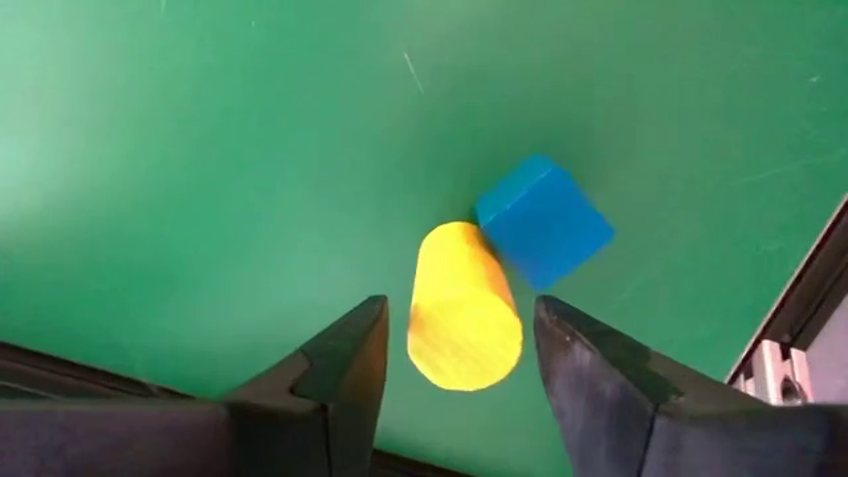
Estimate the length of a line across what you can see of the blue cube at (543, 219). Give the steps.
Real size ≈ 3.1 cm
Edge pixels: (500, 254), (581, 189)
Size in pixels = √((581 - 500)² + (254 - 189)²) = 104 px
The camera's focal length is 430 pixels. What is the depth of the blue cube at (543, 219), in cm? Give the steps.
Depth = focal length · real size / size in pixels = 430 · 3.1 / 104 = 12.8 cm
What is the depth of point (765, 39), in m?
0.141
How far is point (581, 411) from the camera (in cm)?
8.1
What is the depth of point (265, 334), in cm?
18.2
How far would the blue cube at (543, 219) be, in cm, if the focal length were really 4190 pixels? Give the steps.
Depth = focal length · real size / size in pixels = 4190 · 3.1 / 104 = 124.9 cm
